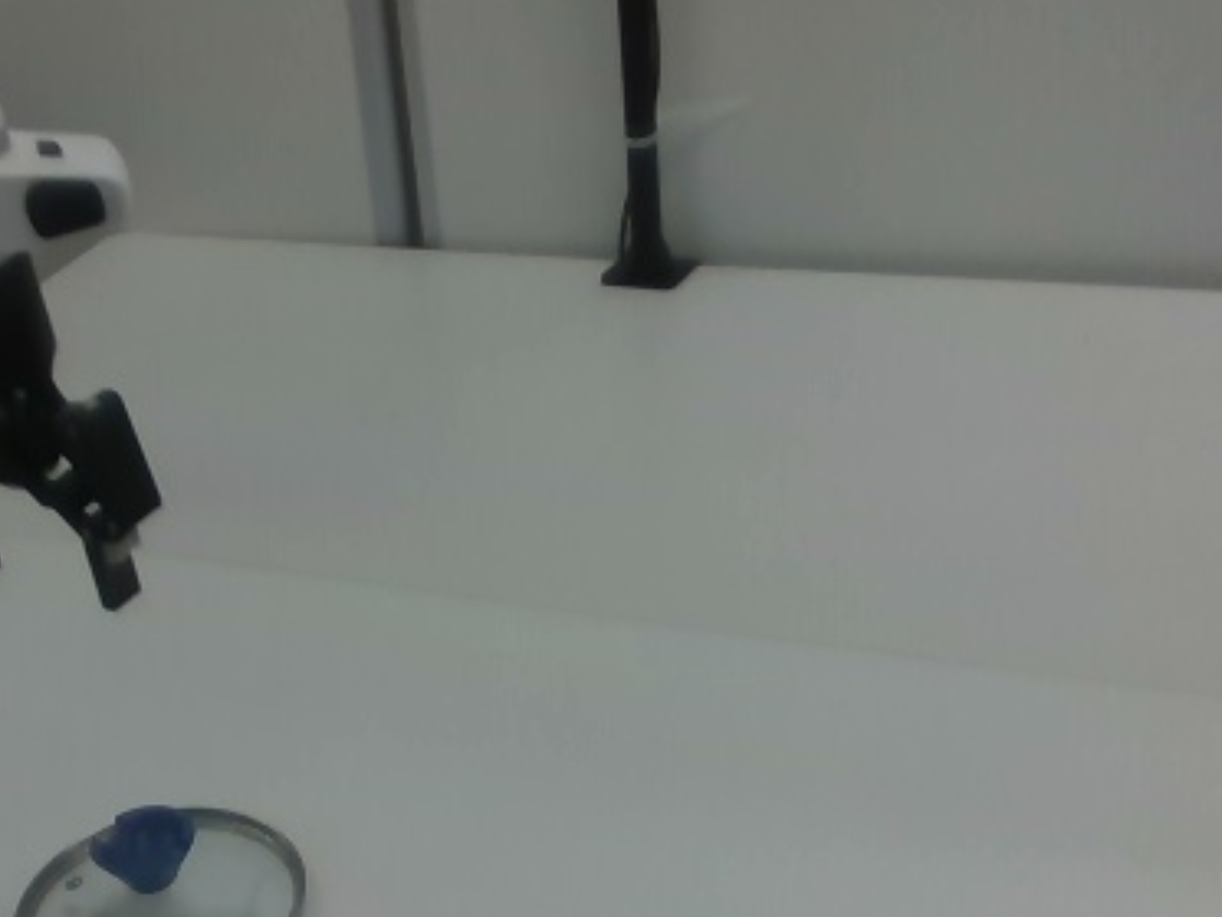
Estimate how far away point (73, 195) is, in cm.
83.1
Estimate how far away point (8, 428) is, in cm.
88.7
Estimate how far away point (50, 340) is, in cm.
88.3
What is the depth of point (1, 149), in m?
0.83
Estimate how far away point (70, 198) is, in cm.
83.2
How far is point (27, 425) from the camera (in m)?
0.88
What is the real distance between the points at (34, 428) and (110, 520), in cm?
5.2
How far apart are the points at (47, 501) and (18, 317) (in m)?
0.08
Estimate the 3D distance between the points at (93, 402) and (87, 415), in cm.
0.9
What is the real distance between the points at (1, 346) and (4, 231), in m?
0.05
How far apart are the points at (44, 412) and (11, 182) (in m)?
0.10
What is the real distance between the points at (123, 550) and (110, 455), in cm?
5.6
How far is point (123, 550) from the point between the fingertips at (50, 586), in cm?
6.1
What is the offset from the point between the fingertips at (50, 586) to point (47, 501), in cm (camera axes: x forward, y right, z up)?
-6.3, 0.8, 3.5
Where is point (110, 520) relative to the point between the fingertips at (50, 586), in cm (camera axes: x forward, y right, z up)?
-7.4, 3.8, 2.5
